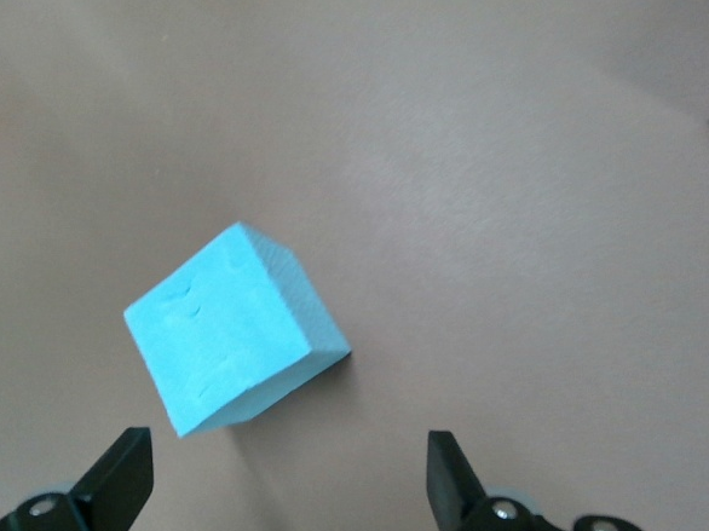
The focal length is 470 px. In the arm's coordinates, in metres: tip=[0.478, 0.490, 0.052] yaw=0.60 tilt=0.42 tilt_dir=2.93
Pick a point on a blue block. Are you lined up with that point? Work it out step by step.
Blue block: at (237, 329)
Going straight down, the gripper lands at: (340, 418)
Gap right in the picture ≈ -0.025 m
Gap up in the picture ≈ 0.040 m
Picture right, in the arm's axes = (cos(yaw), sin(yaw)) = (cos(0.60), sin(0.60)) = (0.825, 0.565)
Picture up, in the arm's axes = (-sin(yaw), cos(yaw)) = (-0.565, 0.825)
Move = gap right × picture right + gap up × picture up = -0.025 × (0.825, 0.565) + 0.040 × (-0.565, 0.825) = (-0.043, 0.019) m
Target = tip + move = (0.478, 0.490) + (-0.043, 0.019) = (0.435, 0.509) m
Distance to move = √((-0.043)² + 0.019²) = 0.047 m
Lined up (within 0.02 m)? 0.047 ≥ 0.02, so no
